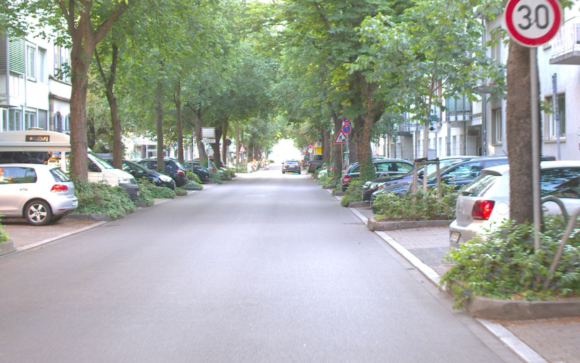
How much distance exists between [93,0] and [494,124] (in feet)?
79.1

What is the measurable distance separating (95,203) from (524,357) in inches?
911

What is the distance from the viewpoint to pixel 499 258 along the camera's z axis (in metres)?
12.0

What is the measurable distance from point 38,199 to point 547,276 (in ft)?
62.9

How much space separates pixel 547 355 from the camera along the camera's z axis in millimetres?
9384

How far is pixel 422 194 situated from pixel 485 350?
15762mm

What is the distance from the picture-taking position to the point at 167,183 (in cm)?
4927

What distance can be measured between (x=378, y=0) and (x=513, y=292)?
24103 millimetres

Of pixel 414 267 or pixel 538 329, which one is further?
pixel 414 267

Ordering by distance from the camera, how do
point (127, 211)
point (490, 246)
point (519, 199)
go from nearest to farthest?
point (490, 246), point (519, 199), point (127, 211)

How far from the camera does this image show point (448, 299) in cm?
1326

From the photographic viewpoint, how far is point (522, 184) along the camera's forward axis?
12646 millimetres

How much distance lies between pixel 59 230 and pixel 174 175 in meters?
22.8

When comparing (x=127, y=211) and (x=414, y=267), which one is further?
(x=127, y=211)

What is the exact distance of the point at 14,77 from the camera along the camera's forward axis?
4365cm

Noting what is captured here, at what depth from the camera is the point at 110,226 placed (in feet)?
93.1

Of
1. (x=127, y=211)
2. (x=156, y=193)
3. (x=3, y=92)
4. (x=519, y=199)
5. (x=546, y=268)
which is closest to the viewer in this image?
(x=546, y=268)

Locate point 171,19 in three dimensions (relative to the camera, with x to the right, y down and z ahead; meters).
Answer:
(-3.69, -5.00, 37.05)

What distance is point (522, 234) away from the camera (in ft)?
41.9

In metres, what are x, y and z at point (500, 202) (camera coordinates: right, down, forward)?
(2.58, 0.26, 14.61)

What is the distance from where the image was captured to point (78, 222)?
29.7 metres

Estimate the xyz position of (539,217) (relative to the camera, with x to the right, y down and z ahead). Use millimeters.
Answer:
(2648, 380, 12636)

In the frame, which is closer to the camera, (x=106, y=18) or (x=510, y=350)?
(x=510, y=350)
